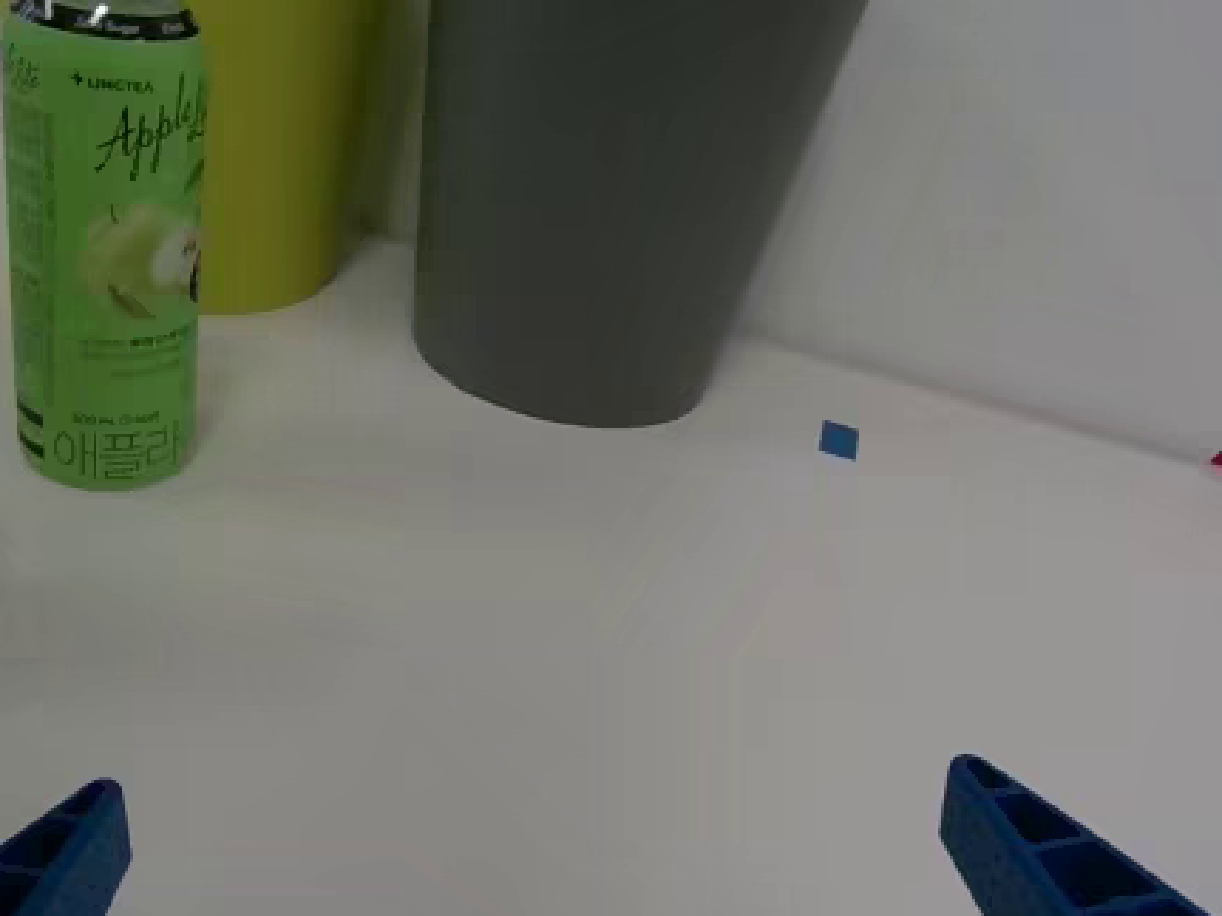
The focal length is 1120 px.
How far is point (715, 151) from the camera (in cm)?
45.3
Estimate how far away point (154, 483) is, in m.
0.419
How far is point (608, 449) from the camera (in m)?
0.512
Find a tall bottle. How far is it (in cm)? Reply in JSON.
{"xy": [109, 180], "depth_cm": 34.8}
